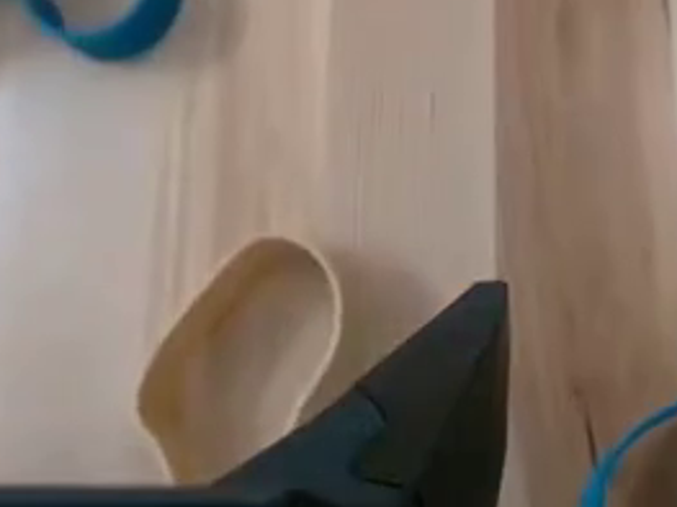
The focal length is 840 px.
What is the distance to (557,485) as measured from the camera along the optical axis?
178mm

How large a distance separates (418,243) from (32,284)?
101 millimetres

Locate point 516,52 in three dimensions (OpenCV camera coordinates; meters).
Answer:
(0.043, -0.049, 0.200)

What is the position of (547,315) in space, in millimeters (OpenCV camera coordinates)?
(47, 14, 186)

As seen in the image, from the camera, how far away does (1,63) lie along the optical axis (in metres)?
0.25

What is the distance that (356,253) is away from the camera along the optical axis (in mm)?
205

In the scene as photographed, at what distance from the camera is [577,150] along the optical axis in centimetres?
18.9

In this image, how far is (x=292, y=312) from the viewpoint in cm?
20.8

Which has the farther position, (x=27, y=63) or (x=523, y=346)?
(x=27, y=63)

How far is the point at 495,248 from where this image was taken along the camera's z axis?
0.632 ft

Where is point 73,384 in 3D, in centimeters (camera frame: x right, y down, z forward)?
(-6.2, 3.1, 22.5)

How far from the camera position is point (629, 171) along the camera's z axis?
184mm

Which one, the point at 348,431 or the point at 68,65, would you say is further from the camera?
the point at 68,65

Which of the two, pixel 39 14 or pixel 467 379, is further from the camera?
pixel 39 14

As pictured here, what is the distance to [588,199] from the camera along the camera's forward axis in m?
0.19

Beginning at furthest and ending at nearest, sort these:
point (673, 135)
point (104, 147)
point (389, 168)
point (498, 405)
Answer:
point (104, 147), point (389, 168), point (673, 135), point (498, 405)

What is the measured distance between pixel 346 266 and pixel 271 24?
0.07 meters

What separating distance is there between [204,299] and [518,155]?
0.08 m

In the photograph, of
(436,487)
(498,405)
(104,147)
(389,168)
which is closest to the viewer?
(436,487)

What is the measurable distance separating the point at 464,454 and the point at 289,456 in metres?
0.02

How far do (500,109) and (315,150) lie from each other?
0.05 m

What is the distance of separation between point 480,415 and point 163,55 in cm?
18.0

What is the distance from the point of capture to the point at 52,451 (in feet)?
0.73
